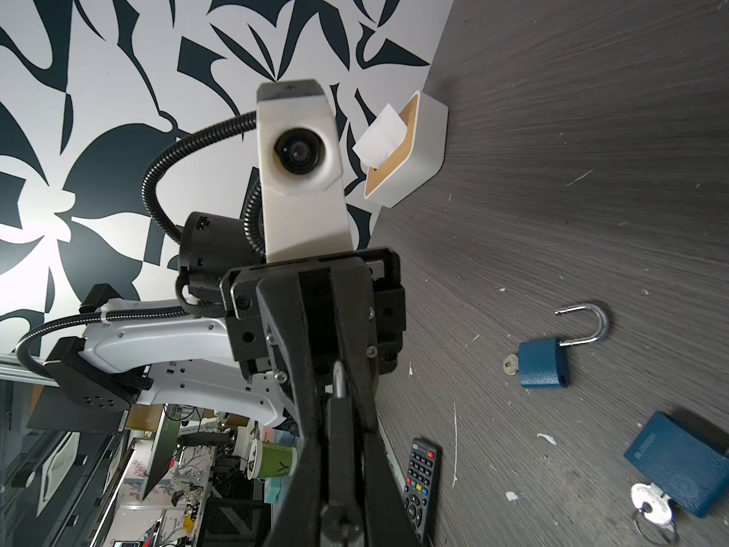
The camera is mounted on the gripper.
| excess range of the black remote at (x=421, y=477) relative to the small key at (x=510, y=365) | 5.5 centimetres. |
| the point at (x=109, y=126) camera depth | 55.1 centimetres. |
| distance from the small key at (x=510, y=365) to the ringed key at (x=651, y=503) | 11.9 centimetres. |
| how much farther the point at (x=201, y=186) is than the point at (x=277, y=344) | 50.6 centimetres. |
